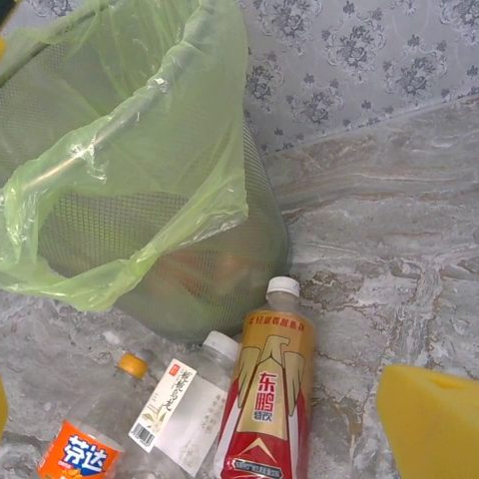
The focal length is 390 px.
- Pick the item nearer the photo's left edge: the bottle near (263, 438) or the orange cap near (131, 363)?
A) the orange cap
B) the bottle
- A)
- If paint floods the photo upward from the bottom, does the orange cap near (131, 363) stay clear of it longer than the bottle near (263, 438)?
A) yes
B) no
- A)
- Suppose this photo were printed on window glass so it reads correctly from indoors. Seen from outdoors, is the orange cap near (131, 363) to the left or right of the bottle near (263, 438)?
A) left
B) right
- B)
